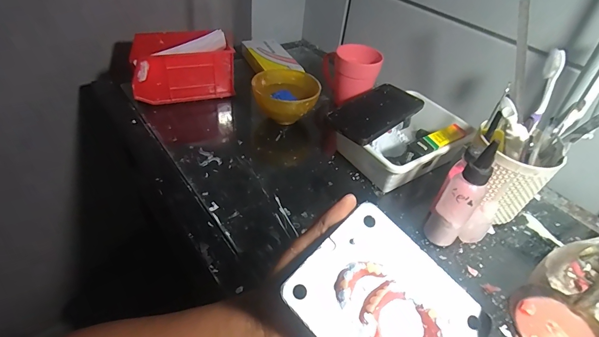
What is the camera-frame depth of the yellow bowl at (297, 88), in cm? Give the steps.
Edges: (251, 89), (321, 89)
Actual size across the view ≈ 11.7 cm
Apparent size = 321 − 251 = 70 px
Focal length ≈ 340 px
Depth = focal length × actual size ÷ apparent size = 340 × 11.7 ÷ 70 = 56.8 cm
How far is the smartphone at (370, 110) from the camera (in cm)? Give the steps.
Edges: (328, 120), (424, 103)
Actual size across the view ≈ 14.6 cm
Apparent size = √((424 − 328)² + (120 − 103)²) = 97 px
Depth = focal length × actual size ÷ apparent size = 340 × 14.6 ÷ 97 = 51.2 cm
